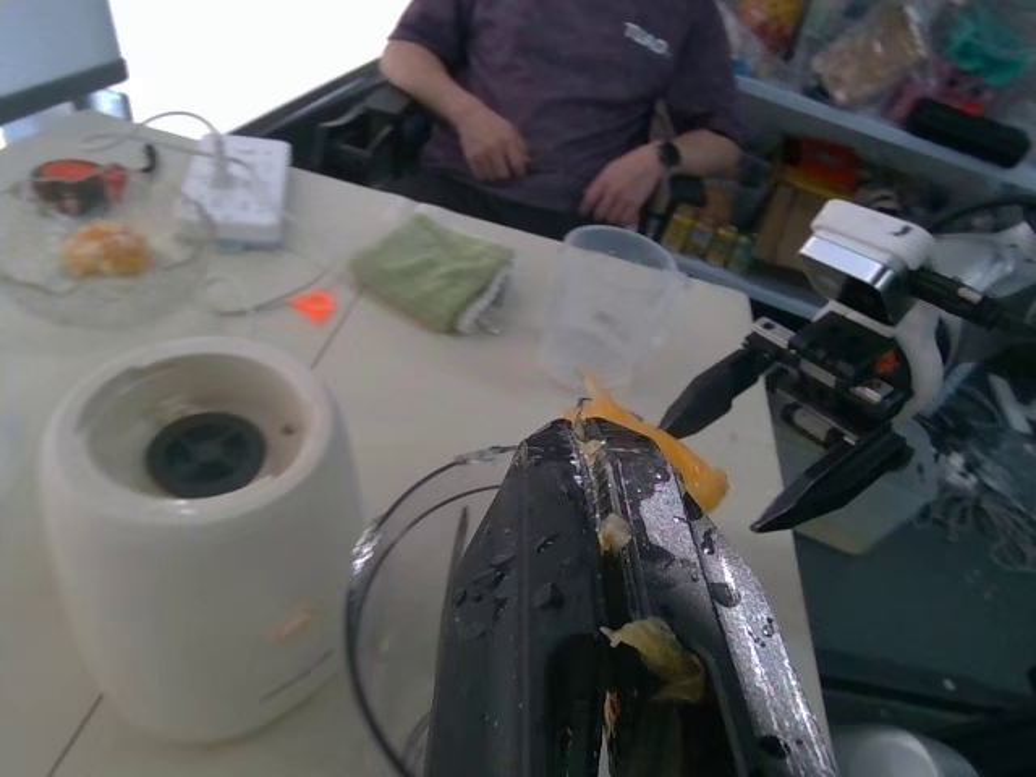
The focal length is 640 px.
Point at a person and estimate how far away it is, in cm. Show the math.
Pixel: (583, 81)
Endpoints: (434, 119), (737, 119)
Size in pixels = 737 − 434 = 303 px
Real size ≈ 52.5 cm
Depth = focal length × real size / size in pixels = 640 × 52.5 / 303 = 110.9 cm
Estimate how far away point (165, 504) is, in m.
0.222
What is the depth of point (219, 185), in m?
0.608
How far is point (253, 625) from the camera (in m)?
0.257
